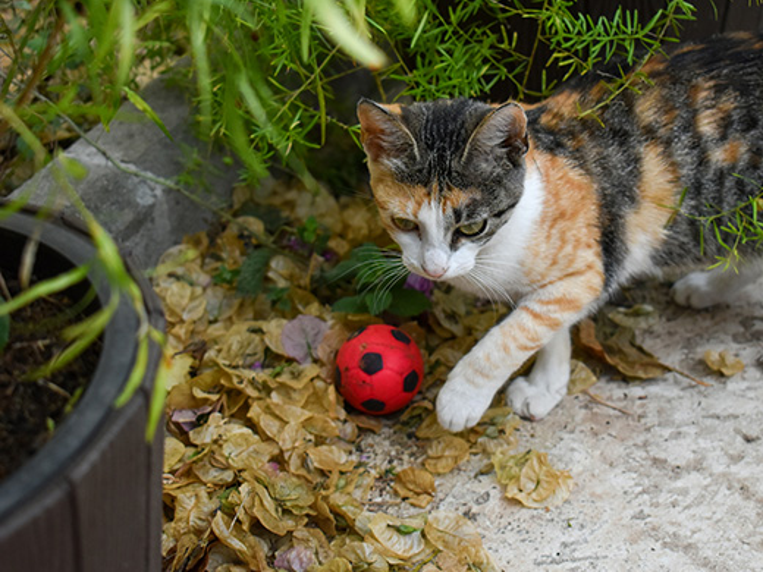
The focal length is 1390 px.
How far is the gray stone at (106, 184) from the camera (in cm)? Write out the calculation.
Edge pixels: (18, 198), (173, 77)
Physical size ≈ 12.6 cm
Apparent size = √((173 - 18)² + (198 - 77)²) = 197 px
Distance from the camera = focal length × physical size / apparent size = 1390 × 12.6 / 197 = 88.9 cm
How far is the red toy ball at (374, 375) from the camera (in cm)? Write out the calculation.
Edge pixels: (379, 323), (379, 415)
Physical size ≈ 5.1 cm
Apparent size = 415 - 323 = 92 px
Distance from the camera = focal length × physical size / apparent size = 1390 × 5.1 / 92 = 77.1 cm
